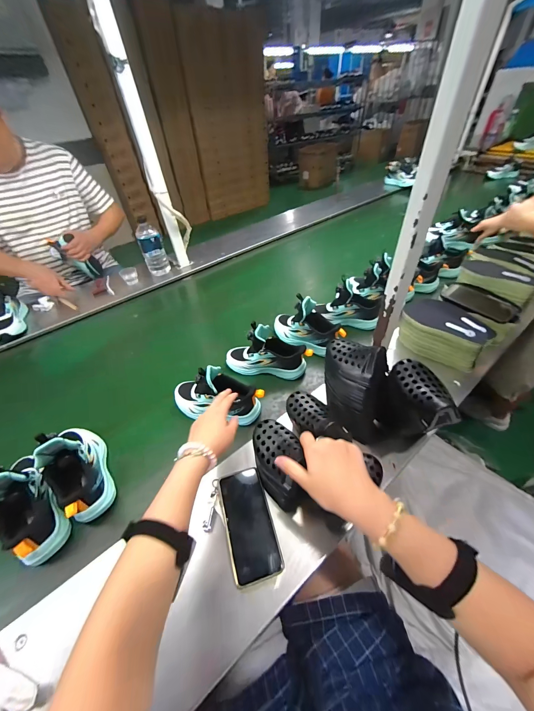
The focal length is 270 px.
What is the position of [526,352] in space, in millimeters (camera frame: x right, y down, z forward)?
(931, -11, 956)

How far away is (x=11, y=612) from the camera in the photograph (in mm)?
405

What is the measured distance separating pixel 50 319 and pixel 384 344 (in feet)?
3.79

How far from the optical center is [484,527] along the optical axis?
74.2 cm

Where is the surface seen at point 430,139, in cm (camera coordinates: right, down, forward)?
(17.5, -23.1, 28.4)

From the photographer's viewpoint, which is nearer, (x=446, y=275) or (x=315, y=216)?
(x=446, y=275)

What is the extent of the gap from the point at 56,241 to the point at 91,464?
100.4cm

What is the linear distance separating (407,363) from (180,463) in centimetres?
39.7

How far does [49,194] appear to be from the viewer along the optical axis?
106.9cm

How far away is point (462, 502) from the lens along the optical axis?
0.79m

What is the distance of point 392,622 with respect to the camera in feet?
1.44

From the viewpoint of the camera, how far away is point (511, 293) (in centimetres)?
72.3

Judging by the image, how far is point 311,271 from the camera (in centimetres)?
122.8

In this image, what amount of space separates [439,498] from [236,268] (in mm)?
1085

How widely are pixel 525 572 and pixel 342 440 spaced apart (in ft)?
2.45

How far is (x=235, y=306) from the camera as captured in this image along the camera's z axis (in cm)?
100.6

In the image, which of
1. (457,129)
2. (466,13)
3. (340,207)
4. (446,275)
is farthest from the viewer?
(457,129)

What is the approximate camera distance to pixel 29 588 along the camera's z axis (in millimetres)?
429

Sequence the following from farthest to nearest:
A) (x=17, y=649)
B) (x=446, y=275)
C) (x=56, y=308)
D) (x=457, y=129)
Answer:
(x=457, y=129) → (x=56, y=308) → (x=446, y=275) → (x=17, y=649)

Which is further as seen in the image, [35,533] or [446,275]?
[446,275]

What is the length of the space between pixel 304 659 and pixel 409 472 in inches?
22.83

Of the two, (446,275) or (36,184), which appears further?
(36,184)

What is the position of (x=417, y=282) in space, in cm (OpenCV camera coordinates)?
(47.5, -23.1, 83.9)
